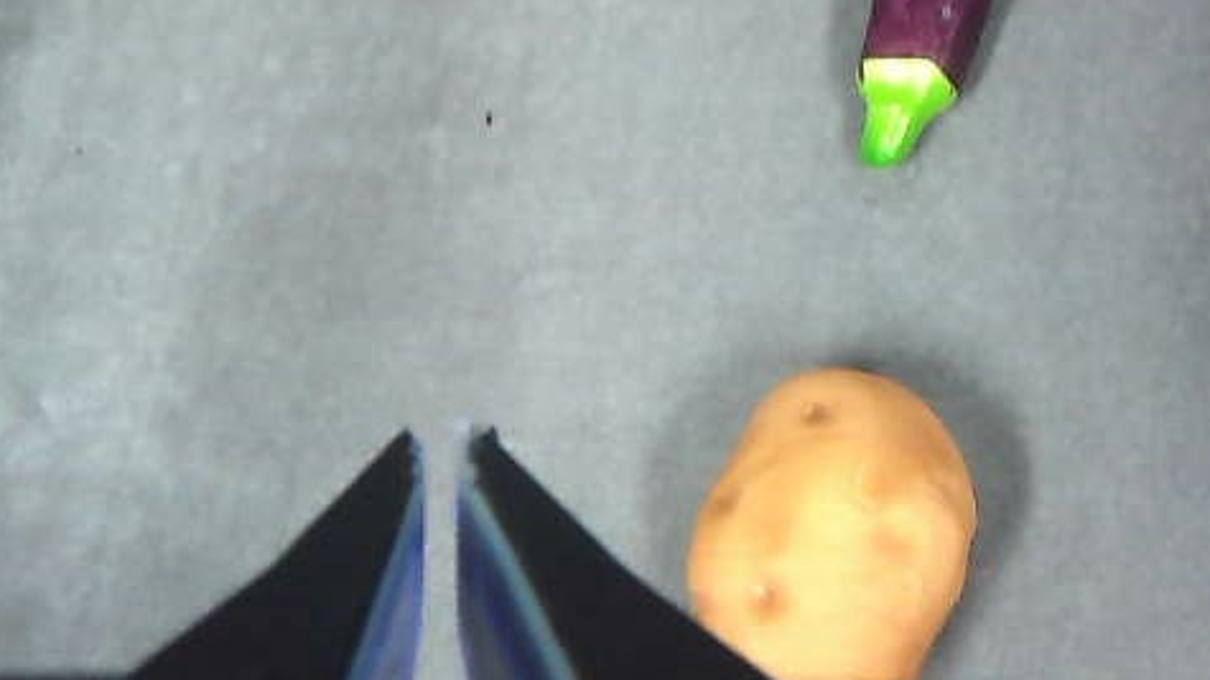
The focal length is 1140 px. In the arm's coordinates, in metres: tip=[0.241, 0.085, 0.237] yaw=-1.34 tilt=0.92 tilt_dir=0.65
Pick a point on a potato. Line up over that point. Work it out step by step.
Potato: at (834, 525)
Going straight down, the gripper lands at: (788, 625)
Offset right in the picture ≈ 0.014 m
Offset up in the picture ≈ 0.021 m
Picture right, in the arm's axes = (cos(yaw), sin(yaw)) = (cos(-1.34), sin(-1.34)) = (0.229, -0.973)
Picture up, in the arm's axes = (-sin(yaw), cos(yaw)) = (0.973, 0.229)
Move = offset right * picture right + offset up * picture up = 0.014 * (0.229, -0.973) + 0.021 * (0.973, 0.229) = (0.024, -0.009) m
Target = tip + move = (0.241, 0.085) + (0.024, -0.009) = (0.265, 0.076) m
Length of the move = sqrt(0.024^2 + (-0.009)^2) = 0.026 m
Lined up already (within 0.02 m)? 0.026 >= 0.02, so no
